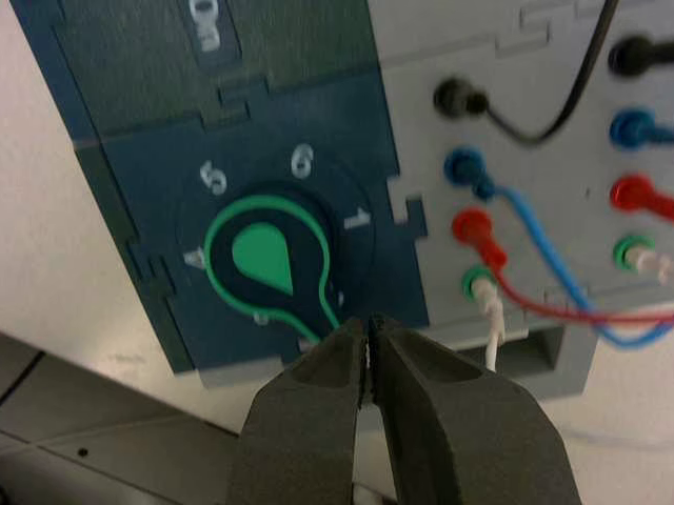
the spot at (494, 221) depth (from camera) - 0.161 m
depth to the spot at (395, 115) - 0.150 m
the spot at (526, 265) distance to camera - 0.167 m
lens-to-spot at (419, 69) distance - 0.145 m
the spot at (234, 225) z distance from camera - 0.145 m
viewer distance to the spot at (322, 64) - 0.145 m
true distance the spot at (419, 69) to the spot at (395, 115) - 0.016 m
